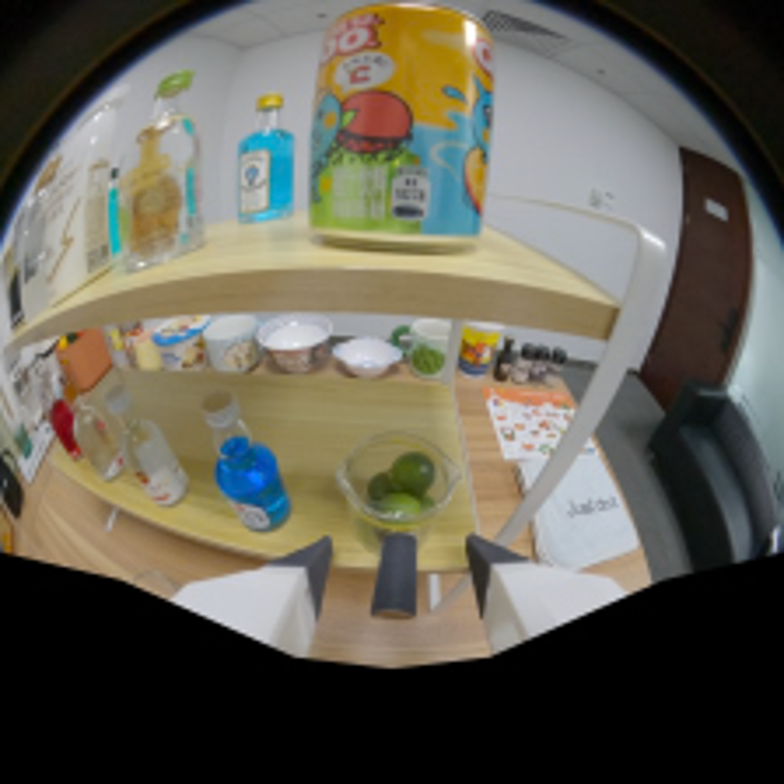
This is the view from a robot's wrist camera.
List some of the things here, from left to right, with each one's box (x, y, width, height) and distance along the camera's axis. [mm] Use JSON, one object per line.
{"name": "clear glass bottle", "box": [105, 385, 84, 123], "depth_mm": 147}
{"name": "blue liquid bottle", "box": [203, 392, 87, 140], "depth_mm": 146}
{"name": "white paper cup", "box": [203, 315, 56, 56], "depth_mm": 510}
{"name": "blue liquid bottle", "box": [238, 94, 56, 130], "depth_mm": 126}
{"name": "white bowl", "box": [256, 312, 76, 62], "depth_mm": 576}
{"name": "white bowl", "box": [332, 336, 70, 42], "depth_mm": 604}
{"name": "yellow container", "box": [458, 322, 46, 56], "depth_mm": 545}
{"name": "orange patterned booklet", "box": [483, 388, 91, 74], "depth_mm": 512}
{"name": "small dark bottle", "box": [494, 336, 20, 46], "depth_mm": 588}
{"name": "small dark bottle", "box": [511, 343, 25, 42], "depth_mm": 584}
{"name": "white spiral notebook", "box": [518, 455, 122, 115], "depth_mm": 330}

